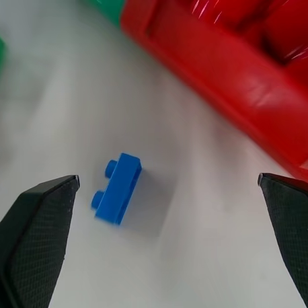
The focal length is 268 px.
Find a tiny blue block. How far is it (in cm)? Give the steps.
Position in the image: (118, 187)
Endpoints: (103, 220), (129, 154)
Size in the image = √((129 - 103)² + (220 - 154)²) = 71 px
Actual size ≈ 3.3 cm
Distance from the camera = focal length × actual size / size in the image = 268 × 3.3 / 71 = 12.5 cm
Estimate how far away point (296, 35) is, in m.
0.116
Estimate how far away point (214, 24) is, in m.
0.113
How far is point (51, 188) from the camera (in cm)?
7.9
